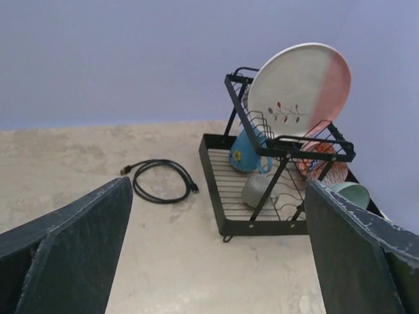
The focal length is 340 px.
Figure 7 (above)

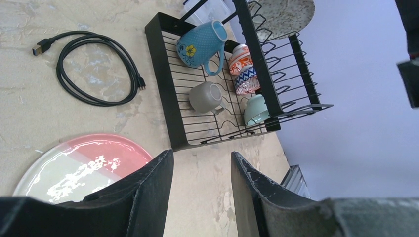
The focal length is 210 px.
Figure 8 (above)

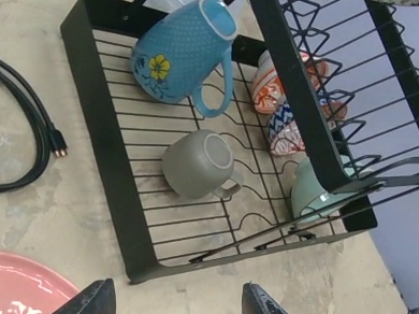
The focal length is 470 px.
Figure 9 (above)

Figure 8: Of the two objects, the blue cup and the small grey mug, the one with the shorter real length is the small grey mug.
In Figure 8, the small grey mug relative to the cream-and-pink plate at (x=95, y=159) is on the right.
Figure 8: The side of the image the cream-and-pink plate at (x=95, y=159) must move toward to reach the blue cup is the right.
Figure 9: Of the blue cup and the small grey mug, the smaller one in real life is the small grey mug.
